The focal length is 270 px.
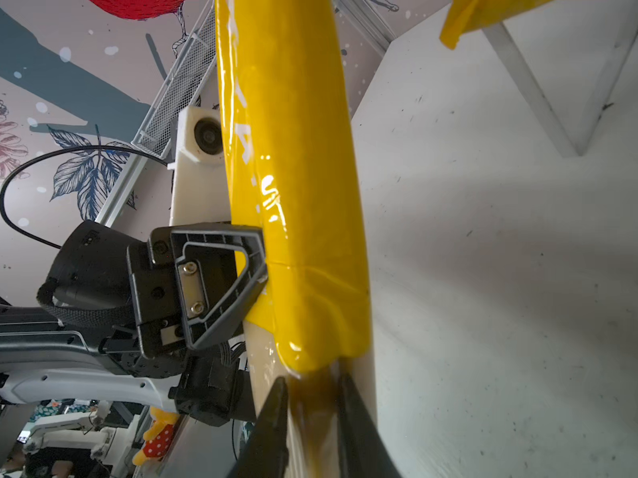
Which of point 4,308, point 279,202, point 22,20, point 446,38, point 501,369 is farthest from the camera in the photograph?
point 22,20

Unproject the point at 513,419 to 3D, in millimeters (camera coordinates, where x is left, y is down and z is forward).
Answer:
(-139, 121, 198)

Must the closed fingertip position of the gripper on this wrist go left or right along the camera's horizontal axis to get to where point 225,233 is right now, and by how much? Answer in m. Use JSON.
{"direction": "left", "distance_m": 0.041}

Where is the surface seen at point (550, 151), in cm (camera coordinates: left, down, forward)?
(-21.5, -7.7, 25.4)

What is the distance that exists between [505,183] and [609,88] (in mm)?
101

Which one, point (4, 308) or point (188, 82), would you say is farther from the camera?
point (188, 82)

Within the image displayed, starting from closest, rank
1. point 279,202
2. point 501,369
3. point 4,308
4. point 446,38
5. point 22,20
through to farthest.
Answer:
point 279,202, point 446,38, point 501,369, point 4,308, point 22,20

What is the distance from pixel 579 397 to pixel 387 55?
0.706 m

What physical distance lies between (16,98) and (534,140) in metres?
0.809

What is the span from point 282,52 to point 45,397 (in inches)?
17.82

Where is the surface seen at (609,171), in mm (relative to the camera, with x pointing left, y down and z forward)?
(-225, -50, 213)

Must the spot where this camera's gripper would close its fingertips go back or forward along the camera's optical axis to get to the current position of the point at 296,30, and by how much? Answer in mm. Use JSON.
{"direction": "back", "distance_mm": 20}

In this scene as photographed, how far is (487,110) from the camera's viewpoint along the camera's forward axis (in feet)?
1.101

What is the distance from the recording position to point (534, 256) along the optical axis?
23.0 centimetres

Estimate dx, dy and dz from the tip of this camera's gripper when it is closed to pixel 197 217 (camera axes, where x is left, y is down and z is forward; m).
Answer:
(0.077, -0.062, 0.081)

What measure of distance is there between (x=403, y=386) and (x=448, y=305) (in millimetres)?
88

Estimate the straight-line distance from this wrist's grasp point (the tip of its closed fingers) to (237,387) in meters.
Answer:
0.357

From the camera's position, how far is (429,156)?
385mm

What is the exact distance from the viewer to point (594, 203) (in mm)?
212

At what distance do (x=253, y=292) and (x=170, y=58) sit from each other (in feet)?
2.103

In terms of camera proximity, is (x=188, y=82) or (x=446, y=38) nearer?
(x=446, y=38)

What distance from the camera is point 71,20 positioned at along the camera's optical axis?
48.1 cm

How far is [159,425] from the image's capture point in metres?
0.725

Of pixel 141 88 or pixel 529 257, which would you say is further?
pixel 141 88

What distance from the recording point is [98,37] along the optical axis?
1.645ft

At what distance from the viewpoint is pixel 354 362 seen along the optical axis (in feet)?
0.294

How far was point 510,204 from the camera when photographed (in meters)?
0.264
